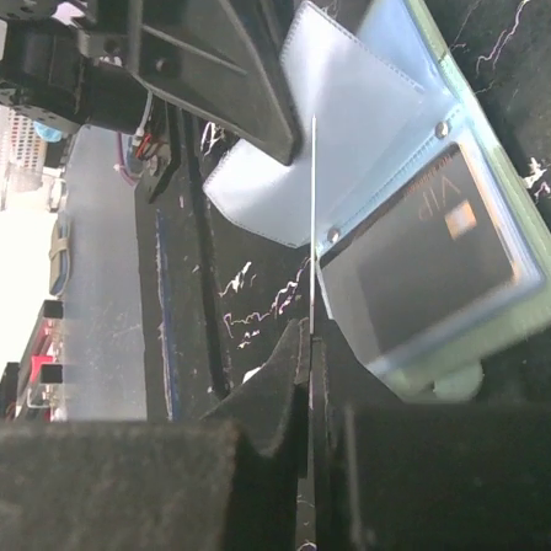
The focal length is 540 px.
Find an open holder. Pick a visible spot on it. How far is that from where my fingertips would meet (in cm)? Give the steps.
Where the fingertips would meet: at (313, 329), depth ≈ 14.9 cm
Open holder: at (487, 316), depth ≈ 16.8 cm
Forward = object depth - fingertip depth = 16.8 - 14.9 = 1.9 cm
Right of the fingertips ≈ 5.5 cm
Down from the fingertips ≈ -0.2 cm
Total distance = √(forward² + right² + down²) = √(1.9² + 5.5² + (-0.2)²) = 5.8 cm
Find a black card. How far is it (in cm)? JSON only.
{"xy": [427, 249], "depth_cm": 19.1}
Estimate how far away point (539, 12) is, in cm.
17.6
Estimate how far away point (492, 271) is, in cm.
16.7
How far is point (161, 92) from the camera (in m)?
0.218
